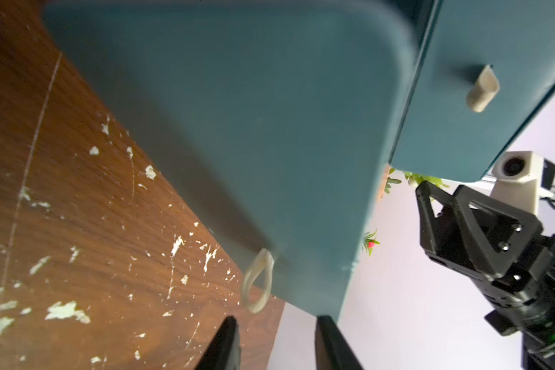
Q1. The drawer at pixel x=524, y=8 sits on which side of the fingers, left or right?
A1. right

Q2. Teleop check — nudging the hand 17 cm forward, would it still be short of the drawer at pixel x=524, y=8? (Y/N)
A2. N

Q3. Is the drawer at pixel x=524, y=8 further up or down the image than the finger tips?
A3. up

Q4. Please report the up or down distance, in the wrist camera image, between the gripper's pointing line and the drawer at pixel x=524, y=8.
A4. up by 10.7 cm

